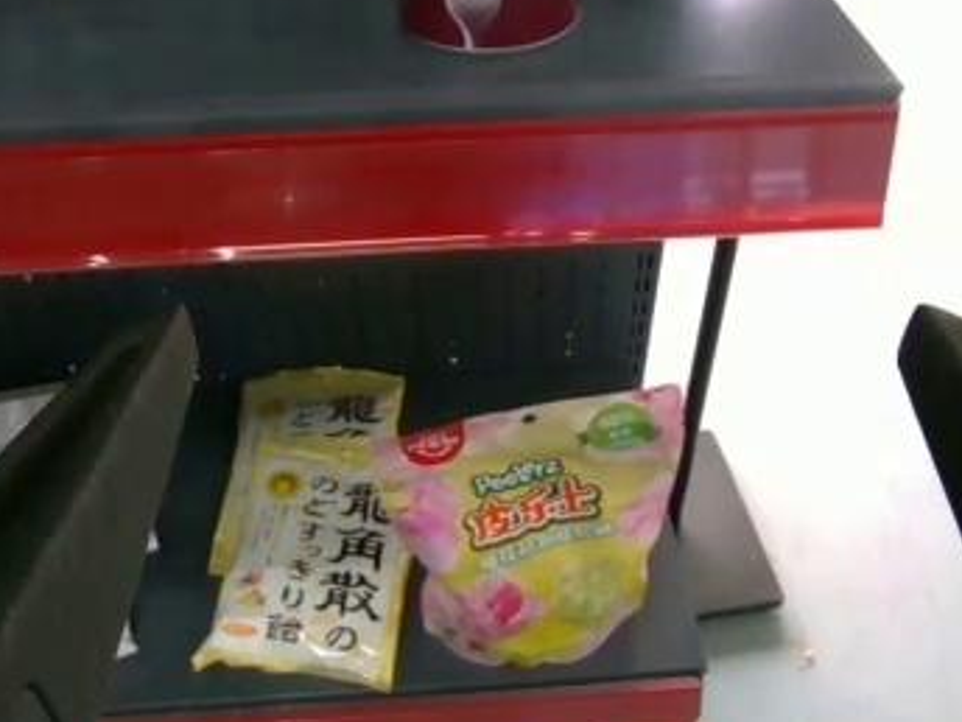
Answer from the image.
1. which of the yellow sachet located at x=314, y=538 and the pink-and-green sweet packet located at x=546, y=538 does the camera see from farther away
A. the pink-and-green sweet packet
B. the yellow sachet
B
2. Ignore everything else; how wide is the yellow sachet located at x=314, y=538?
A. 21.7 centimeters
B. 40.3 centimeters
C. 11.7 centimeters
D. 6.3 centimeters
C
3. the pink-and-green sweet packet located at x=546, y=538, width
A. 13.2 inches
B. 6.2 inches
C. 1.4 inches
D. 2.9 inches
B
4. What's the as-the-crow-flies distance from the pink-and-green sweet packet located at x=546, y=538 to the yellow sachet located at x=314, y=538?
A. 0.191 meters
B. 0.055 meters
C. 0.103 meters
A
